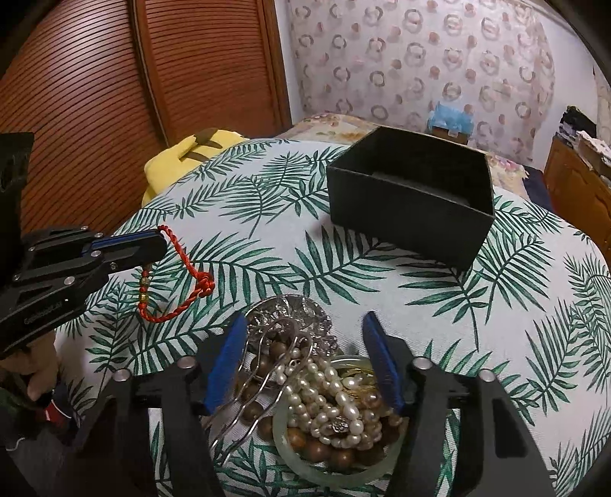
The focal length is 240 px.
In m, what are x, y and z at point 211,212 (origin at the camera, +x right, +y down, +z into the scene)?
(-0.105, -0.051, 0.250)

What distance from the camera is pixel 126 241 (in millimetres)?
111

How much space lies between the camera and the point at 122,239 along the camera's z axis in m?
0.112

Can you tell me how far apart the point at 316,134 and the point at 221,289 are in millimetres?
1112

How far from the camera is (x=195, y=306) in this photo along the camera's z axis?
0.543ft

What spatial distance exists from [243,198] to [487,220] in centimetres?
23.9

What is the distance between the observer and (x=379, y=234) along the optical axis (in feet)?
0.603

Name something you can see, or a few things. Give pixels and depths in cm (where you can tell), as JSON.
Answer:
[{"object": "red braided cord bracelet", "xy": [180, 283]}, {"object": "open black box", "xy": [412, 214], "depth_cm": 15.0}, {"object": "silver hair comb", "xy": [267, 344], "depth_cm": 12.7}, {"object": "pearl strand", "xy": [324, 398]}, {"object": "pale green bangle", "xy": [306, 465]}]

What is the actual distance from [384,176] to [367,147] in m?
0.050

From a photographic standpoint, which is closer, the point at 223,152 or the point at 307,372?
the point at 307,372

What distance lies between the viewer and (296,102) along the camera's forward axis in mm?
1928

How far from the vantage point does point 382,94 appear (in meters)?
1.545

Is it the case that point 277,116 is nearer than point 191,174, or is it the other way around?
point 191,174

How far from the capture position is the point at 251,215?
0.233 meters

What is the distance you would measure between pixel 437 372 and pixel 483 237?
0.349 ft

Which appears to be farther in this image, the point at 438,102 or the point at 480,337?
the point at 438,102

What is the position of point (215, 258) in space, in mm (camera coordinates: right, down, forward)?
(-78, 0, 198)

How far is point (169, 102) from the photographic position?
0.620 metres
